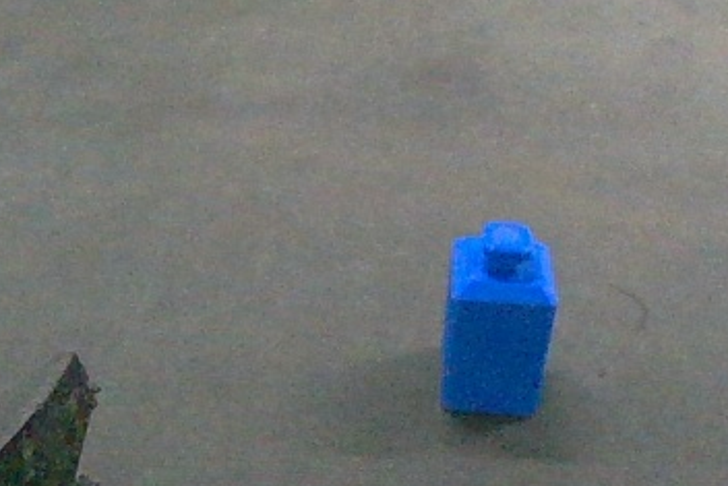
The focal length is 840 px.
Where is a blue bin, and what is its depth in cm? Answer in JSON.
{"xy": [503, 290], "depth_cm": 36.3}
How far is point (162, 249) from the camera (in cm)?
50.5
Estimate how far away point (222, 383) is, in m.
0.410
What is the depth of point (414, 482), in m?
0.363
